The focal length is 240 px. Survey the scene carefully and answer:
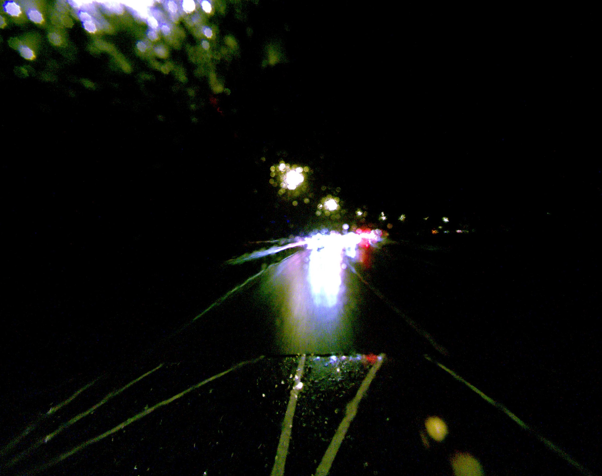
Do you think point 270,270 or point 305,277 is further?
point 270,270

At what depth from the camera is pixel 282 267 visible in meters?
12.4

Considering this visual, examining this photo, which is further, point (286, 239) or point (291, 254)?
point (286, 239)

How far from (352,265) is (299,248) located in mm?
13135

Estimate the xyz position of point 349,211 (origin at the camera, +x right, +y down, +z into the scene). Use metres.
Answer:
(0.47, -0.25, 2.26)

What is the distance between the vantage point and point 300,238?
129 feet

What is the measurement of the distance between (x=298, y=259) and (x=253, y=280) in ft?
23.5

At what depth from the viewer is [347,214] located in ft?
7.14

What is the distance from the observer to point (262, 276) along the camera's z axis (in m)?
9.53

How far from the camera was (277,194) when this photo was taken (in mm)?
29940

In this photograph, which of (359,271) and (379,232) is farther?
(379,232)

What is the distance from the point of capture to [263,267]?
11.5m

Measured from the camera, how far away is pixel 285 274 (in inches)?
389

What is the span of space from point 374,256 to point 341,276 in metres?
7.49

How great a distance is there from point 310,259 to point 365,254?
426 centimetres

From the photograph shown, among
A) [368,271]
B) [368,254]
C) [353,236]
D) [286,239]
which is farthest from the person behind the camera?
[353,236]

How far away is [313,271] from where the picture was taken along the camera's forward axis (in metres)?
10.6

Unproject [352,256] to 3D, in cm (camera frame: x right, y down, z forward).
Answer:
(348, 129, 1595)

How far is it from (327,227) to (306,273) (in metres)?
14.5

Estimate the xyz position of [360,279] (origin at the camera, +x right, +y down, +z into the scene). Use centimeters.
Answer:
(214, 149, 848)

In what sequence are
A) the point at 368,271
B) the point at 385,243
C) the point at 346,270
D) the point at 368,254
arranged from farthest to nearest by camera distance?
the point at 385,243
the point at 368,254
the point at 346,270
the point at 368,271

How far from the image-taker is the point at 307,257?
55.3 feet

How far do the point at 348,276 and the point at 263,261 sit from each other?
5826 millimetres
